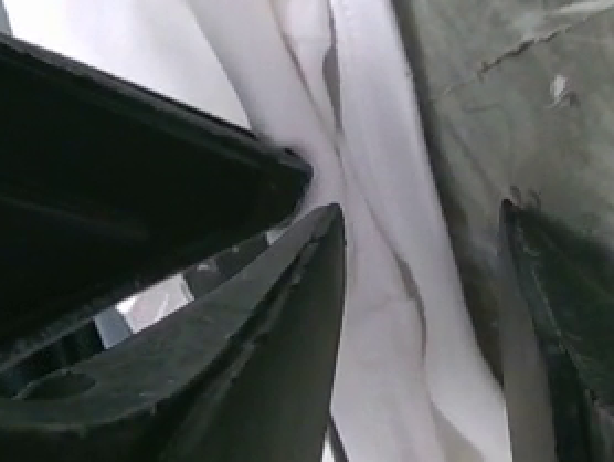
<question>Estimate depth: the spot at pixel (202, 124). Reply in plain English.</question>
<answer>The depth is 17.4 centimeters.</answer>
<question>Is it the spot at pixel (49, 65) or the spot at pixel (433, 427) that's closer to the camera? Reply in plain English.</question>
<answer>the spot at pixel (49, 65)</answer>
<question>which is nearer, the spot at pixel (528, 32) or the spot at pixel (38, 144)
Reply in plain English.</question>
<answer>The spot at pixel (528, 32) is nearer the lens.</answer>
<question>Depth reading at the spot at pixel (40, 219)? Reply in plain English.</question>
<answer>About 16.3 centimeters from the camera.</answer>
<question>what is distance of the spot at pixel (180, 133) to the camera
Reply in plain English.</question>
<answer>I'd estimate 17.1 centimeters.</answer>
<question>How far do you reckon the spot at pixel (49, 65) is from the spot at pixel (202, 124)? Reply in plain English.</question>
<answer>~3.2 centimeters</answer>
